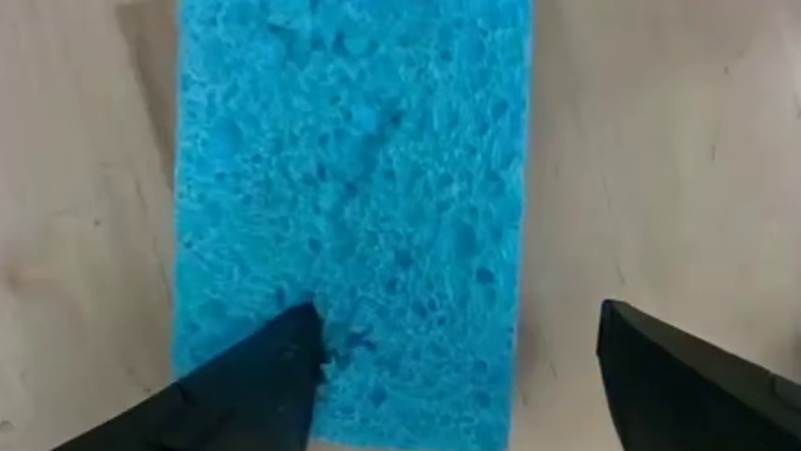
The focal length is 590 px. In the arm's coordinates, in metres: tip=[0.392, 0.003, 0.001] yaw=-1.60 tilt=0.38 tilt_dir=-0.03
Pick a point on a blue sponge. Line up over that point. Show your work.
Blue sponge: at (358, 17)
Spot straight below the gripper: (471, 341)
Offset right in the picture ~ -0.021 m
Offset up in the picture ~ 0.058 m
Picture right, in the arm's axes = (cos(yaw), sin(yaw)) = (cos(-1.60), sin(-1.60)) = (-0.029, -1.000)
Picture up, in the arm's axes = (-sin(yaw), cos(yaw)) = (1.000, -0.029)
Move = offset right * picture right + offset up * picture up = -0.021 * (-0.029, -1.000) + 0.058 * (1.000, -0.029) = (0.059, 0.019) m
New position = tip + move = (0.392, 0.003) + (0.059, 0.019) = (0.451, 0.022) m
Length of the move = sqrt(0.059**2 + 0.019**2) = 0.062 m
Already lined up (within 0.02 m)? 0.062 >= 0.02, so no
